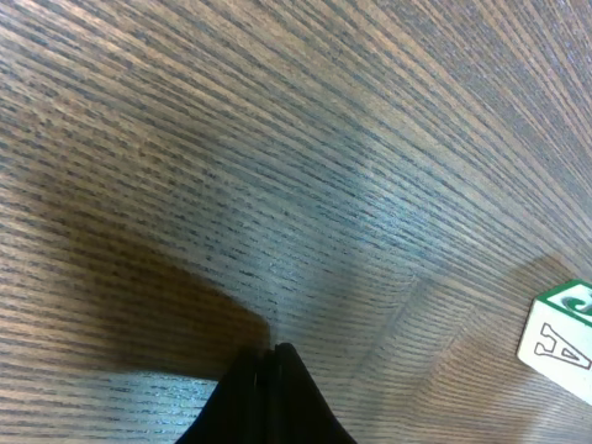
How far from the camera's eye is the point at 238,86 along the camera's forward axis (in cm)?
7.1

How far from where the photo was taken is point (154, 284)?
7.7 cm

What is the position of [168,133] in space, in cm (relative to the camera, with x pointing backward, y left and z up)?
(-6.8, 2.2, 1.5)

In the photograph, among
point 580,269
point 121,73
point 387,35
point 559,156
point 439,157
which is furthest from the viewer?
point 580,269

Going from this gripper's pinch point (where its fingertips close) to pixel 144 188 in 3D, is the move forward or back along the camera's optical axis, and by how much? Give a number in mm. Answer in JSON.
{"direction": "back", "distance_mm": 26}

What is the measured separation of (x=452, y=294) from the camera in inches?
5.20

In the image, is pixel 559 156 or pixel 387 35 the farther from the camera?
pixel 559 156

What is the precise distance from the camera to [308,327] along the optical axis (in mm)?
104

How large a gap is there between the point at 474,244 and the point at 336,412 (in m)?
0.07

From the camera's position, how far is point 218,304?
8.6 cm

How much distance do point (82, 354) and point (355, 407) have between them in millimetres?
89

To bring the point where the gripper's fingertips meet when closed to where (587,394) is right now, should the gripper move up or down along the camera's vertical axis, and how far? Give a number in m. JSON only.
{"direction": "down", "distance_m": 0.029}

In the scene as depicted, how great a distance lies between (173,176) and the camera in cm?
7.1

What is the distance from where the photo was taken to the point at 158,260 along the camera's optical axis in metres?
0.07

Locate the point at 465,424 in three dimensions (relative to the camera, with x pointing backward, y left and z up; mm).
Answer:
(-179, -74, -89)

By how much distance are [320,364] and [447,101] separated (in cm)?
7.6

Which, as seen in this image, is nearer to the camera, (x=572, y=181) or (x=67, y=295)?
(x=67, y=295)

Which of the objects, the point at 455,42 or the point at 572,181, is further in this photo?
the point at 572,181

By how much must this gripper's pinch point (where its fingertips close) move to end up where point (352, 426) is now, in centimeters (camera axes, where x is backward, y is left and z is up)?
(-3.7, -2.6, -3.3)

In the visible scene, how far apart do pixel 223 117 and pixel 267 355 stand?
0.06m

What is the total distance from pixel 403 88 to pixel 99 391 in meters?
0.09

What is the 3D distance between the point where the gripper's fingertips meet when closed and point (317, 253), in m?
0.03

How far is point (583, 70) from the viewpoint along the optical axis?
12.3 centimetres

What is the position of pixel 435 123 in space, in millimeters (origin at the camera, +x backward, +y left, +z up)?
(-100, -34, 24)

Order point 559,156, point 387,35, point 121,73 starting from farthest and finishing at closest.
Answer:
point 559,156
point 387,35
point 121,73

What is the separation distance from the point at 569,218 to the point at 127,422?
0.16m

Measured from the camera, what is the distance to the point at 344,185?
0.09 meters
